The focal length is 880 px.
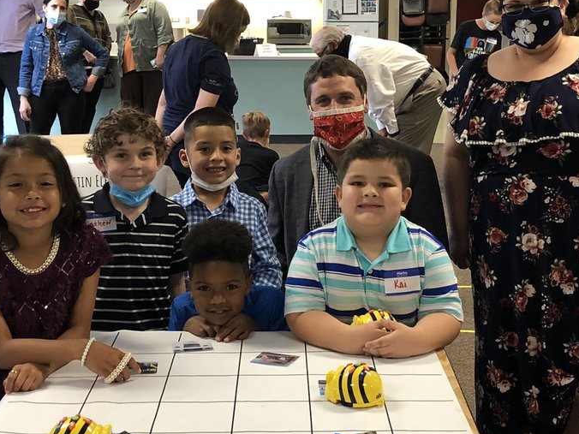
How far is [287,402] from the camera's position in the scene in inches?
59.5

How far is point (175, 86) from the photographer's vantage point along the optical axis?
13.6 ft

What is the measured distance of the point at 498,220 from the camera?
2.22m

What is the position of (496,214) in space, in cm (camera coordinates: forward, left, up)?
(222, -53, 1)

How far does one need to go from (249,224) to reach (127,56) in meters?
5.84

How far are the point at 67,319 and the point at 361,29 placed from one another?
10126mm

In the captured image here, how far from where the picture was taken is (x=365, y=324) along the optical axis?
5.64 feet

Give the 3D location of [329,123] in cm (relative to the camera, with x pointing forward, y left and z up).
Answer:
(238, -11, 25)

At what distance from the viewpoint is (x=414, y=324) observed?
1.88 meters

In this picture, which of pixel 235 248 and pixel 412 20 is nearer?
pixel 235 248

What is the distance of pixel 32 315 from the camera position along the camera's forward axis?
1834 mm

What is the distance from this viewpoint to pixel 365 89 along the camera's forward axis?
97.2 inches

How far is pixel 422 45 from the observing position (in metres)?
13.1

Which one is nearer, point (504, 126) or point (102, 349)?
point (102, 349)

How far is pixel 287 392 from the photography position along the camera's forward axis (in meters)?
1.55

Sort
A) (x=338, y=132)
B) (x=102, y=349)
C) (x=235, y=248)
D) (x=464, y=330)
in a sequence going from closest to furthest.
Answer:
(x=102, y=349), (x=235, y=248), (x=338, y=132), (x=464, y=330)

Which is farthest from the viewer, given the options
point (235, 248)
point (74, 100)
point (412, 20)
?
point (412, 20)

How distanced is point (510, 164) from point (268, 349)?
824 mm

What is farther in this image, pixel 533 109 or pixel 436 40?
pixel 436 40

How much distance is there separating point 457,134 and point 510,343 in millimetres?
563

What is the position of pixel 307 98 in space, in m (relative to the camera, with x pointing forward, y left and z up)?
(2.47, -0.05, 0.34)

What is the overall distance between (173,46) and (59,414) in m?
2.94

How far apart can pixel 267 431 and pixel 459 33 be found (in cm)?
855
